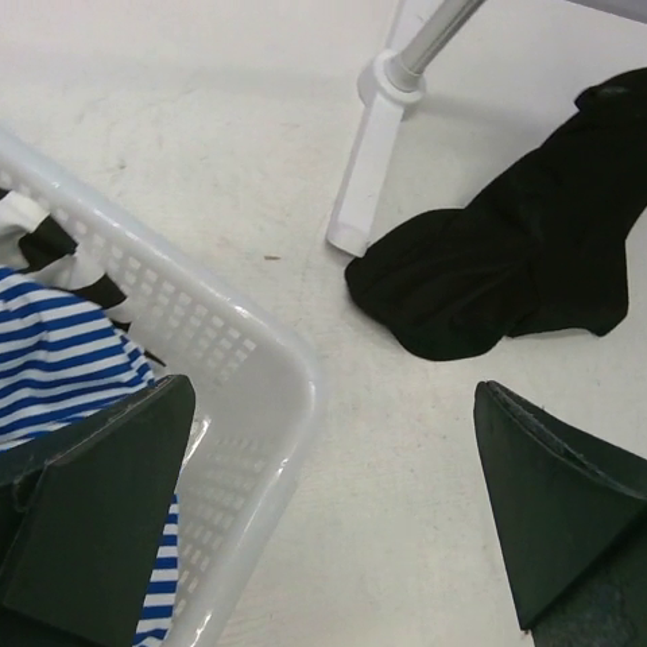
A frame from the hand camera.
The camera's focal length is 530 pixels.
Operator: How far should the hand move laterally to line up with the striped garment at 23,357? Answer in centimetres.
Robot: 14.3cm left to line up with the striped garment at 23,357.
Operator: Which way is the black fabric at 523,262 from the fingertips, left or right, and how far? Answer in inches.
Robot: About 6.1in right, I think.
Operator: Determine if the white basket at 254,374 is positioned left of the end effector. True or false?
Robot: True.
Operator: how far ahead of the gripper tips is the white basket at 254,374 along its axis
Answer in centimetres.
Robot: The white basket at 254,374: 8.6cm.
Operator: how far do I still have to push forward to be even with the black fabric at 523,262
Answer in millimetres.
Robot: That'd be 262mm.
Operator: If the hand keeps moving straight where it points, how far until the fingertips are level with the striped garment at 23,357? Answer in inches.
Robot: Around 2.2in forward.
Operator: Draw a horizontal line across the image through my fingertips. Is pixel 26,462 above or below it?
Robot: Pixel 26,462 appears below the fingertips in the image.
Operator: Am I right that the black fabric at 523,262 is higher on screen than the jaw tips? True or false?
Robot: True.
